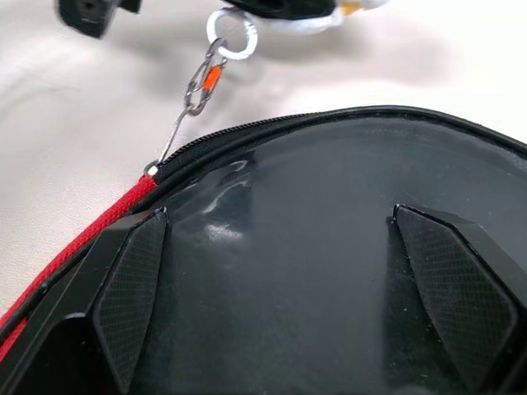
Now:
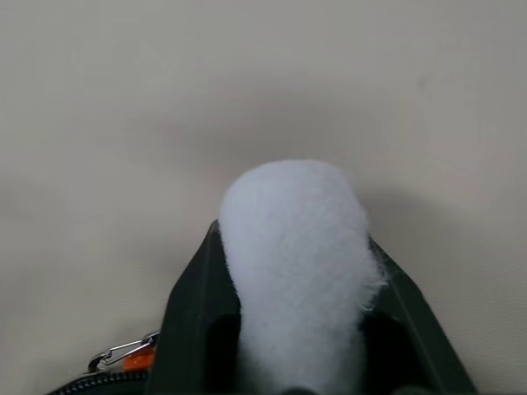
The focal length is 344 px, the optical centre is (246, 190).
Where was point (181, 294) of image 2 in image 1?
on the gripper
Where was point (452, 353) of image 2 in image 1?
on the gripper
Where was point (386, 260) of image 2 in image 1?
on the gripper
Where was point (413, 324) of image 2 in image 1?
on the gripper
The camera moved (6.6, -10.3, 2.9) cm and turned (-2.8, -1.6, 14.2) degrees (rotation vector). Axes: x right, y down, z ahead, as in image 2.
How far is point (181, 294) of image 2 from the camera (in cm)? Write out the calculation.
In image 1: it moves with the camera, so can't triangulate
Estimated depth ≈ 6.2 cm
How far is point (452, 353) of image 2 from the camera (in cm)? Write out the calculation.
In image 1: it moves with the camera, so can't triangulate
Estimated depth ≈ 5.6 cm
